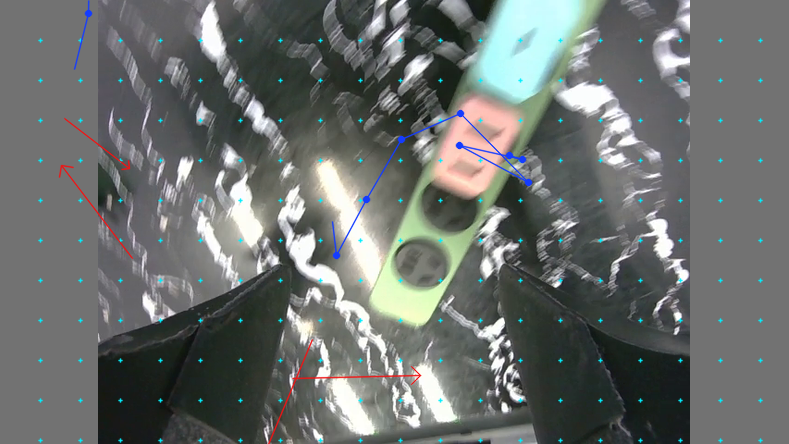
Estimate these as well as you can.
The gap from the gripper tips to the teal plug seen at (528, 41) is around 4.2 inches.
